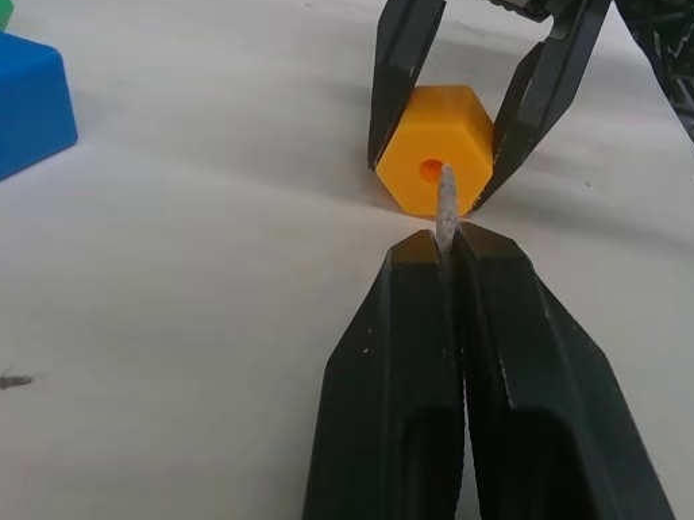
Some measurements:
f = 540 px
- If the photo were cut along a vertical line running between the orange-yellow block at pixel (444, 127) and the blue block at pixel (18, 101), which piece would hold the orange-yellow block at pixel (444, 127), the right or left one?
a) left b) right
- b
- Which vertical line of a 3x3 composition grid lies farther from the blue block at pixel (18, 101): right or left?
a) left b) right
- b
